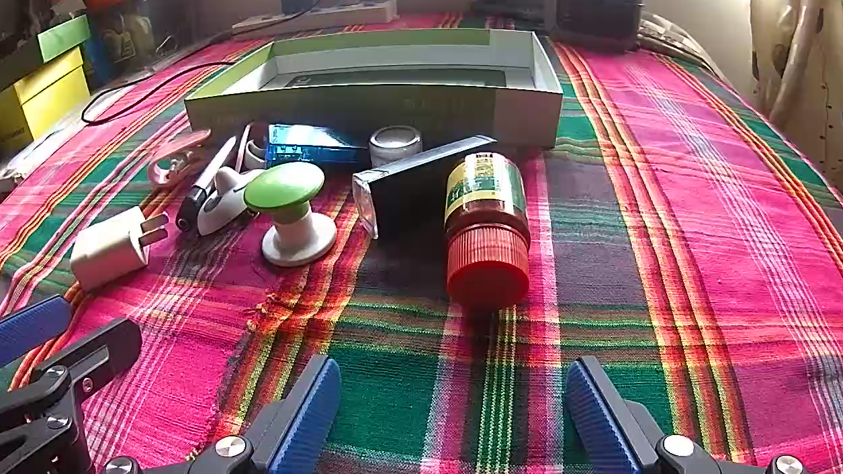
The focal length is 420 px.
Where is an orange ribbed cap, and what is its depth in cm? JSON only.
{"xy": [487, 254], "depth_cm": 12.9}
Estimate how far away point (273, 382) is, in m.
0.122
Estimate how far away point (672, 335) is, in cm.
13.5
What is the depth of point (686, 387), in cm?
11.9
